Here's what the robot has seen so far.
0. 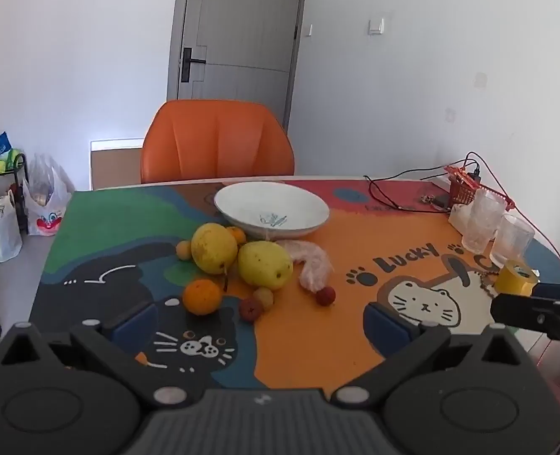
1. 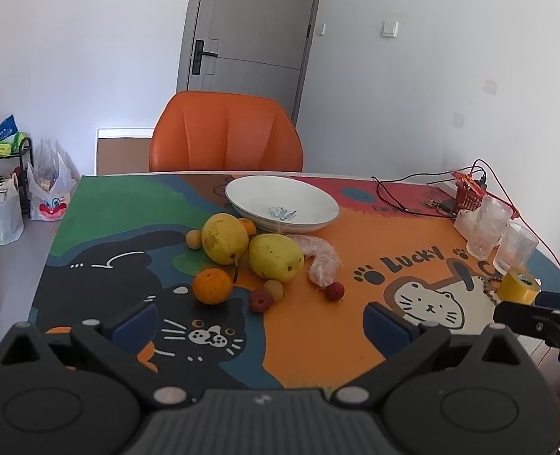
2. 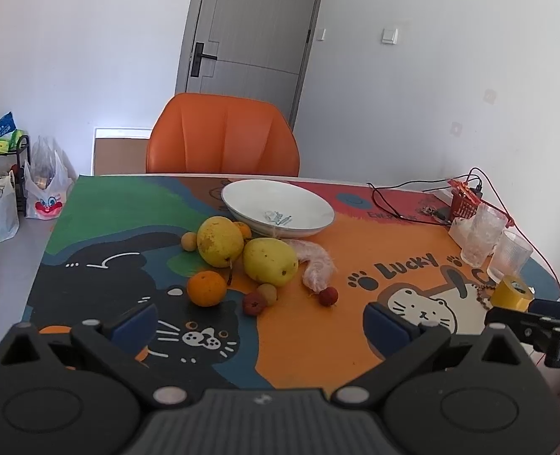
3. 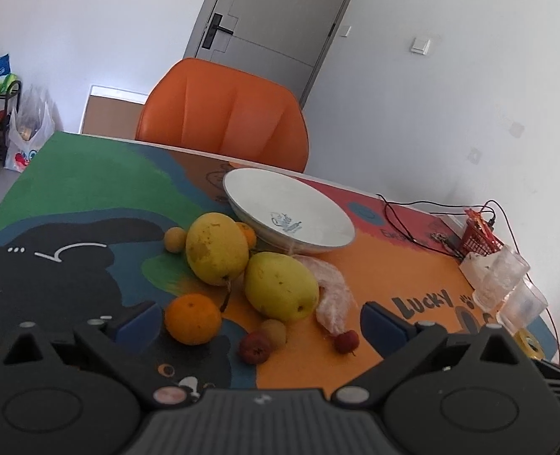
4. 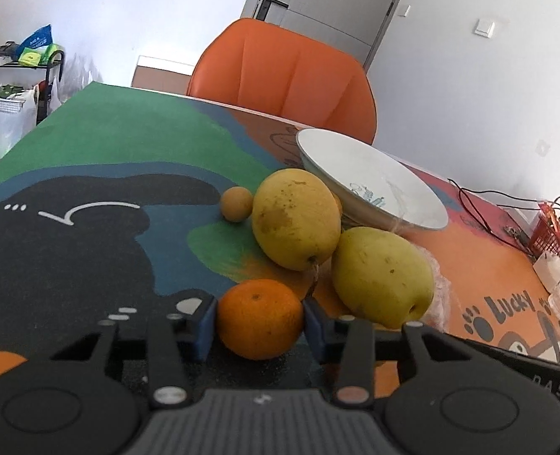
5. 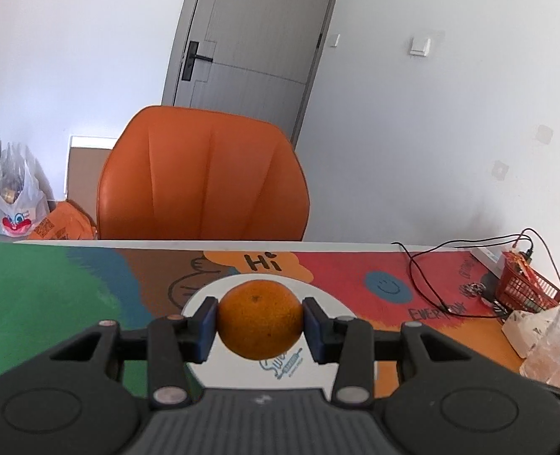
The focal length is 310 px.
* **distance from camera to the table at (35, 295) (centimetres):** 27.0
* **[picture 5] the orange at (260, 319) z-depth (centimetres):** 12.8
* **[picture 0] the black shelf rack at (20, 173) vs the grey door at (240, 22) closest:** black shelf rack
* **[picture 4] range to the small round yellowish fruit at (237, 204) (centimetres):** 23.0
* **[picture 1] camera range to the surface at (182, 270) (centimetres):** 38.1
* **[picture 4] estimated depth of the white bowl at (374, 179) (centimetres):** 40.4
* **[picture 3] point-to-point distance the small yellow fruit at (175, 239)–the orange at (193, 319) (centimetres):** 11.5
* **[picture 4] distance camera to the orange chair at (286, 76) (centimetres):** 72.3
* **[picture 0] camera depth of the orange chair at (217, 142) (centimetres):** 95.4
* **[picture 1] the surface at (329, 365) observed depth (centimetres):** 29.3
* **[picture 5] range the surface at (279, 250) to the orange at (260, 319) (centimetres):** 39.2
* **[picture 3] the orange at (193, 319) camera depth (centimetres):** 21.6
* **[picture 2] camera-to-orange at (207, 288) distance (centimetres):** 32.4
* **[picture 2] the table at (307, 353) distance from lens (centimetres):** 31.0
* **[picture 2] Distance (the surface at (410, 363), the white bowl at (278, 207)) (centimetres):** 53.5
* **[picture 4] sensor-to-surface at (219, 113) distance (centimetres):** 43.3
